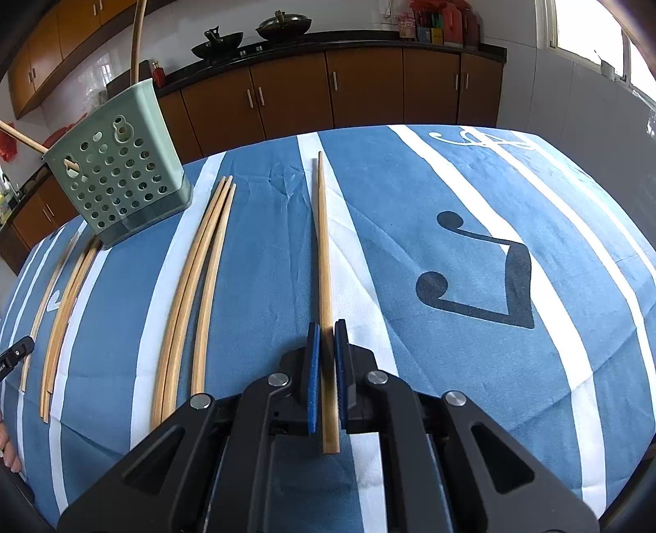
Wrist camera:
what is distance of the surface at (473, 83) to the camera
Answer:
104.5 cm.
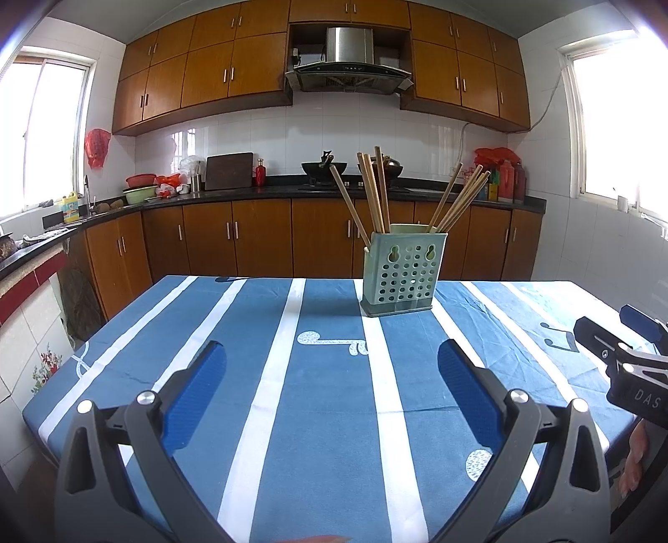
what is distance of the surface at (519, 270) to the camera
Answer:
166.9 cm.
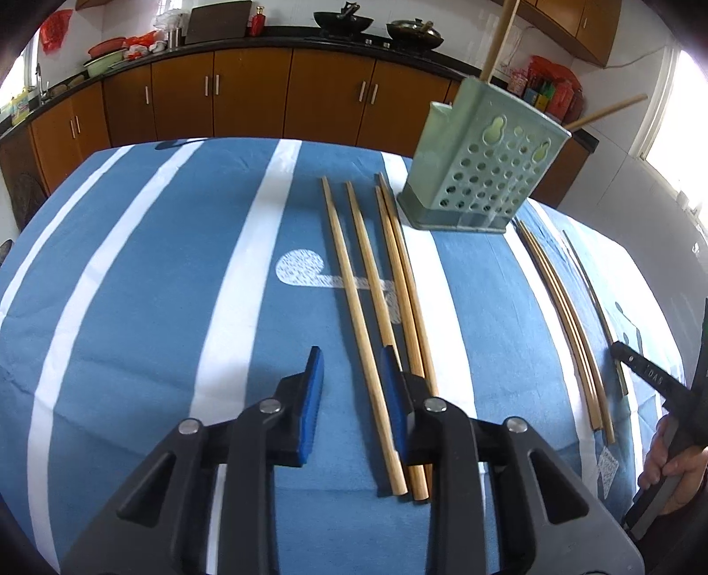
what is distance of the surface at (226, 236) to the camera
Answer:
18.7 cm.
